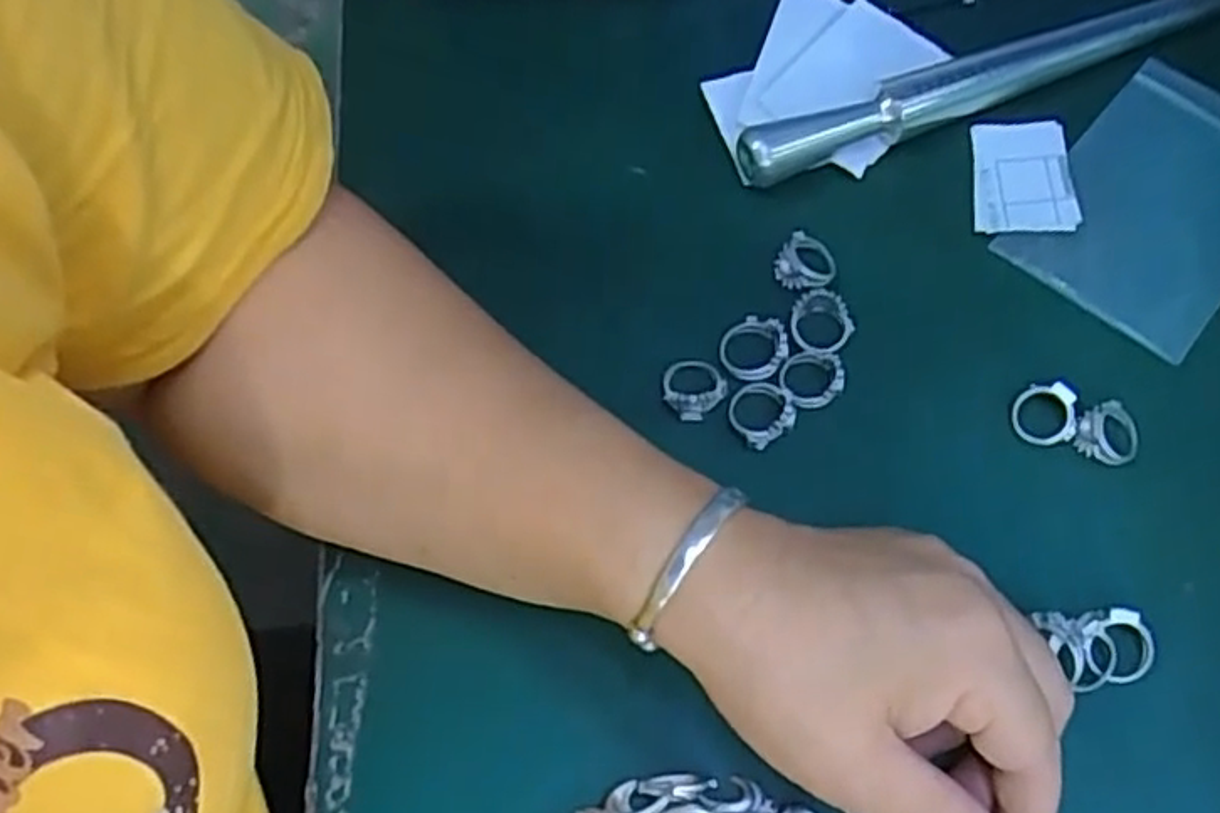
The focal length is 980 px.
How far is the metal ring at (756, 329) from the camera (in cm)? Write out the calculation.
Opposite edges: (718, 348), (788, 348)
Physical span: about 2.4 cm
Span in pixels = 788 - 718 = 70 px
Depth = focal length * physical span / span in pixels = 980 * 2.4 / 70 = 33.6 cm
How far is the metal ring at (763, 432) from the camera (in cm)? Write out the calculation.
Opposite edges: (739, 387), (781, 437)
Physical span: about 2.2 cm
Span in pixels = sqrt((781 - 739)^2 + (437 - 387)^2) = 65 px
Depth = focal length * physical span / span in pixels = 980 * 2.2 / 65 = 33.2 cm
